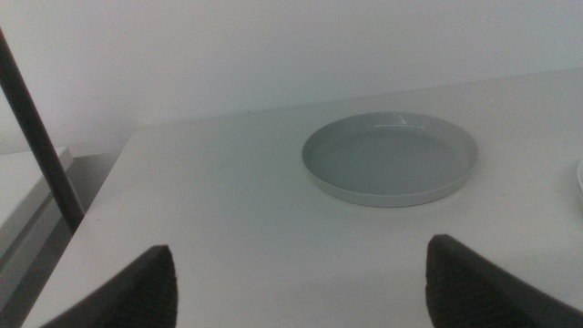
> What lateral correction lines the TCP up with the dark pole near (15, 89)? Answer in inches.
Left: 9.9 in
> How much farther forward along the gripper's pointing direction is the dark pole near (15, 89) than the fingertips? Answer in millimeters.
About 272 mm
